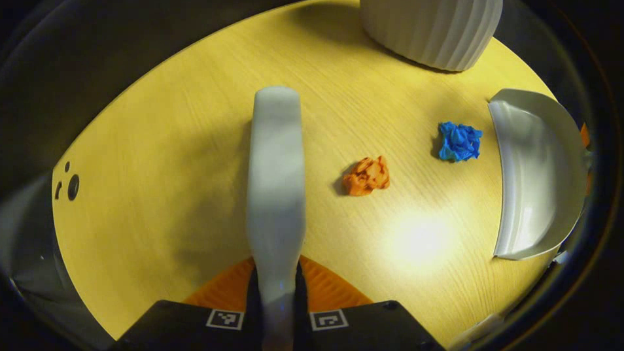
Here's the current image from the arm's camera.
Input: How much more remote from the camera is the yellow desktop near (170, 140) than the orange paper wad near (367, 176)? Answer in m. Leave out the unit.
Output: 0.034
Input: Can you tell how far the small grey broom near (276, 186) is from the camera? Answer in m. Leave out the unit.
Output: 0.123
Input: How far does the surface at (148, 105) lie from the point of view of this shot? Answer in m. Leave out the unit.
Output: 0.204
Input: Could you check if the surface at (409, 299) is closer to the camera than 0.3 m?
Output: Yep.
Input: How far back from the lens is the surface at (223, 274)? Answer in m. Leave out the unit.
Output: 0.108
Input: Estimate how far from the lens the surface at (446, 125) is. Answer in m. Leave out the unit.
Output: 0.175
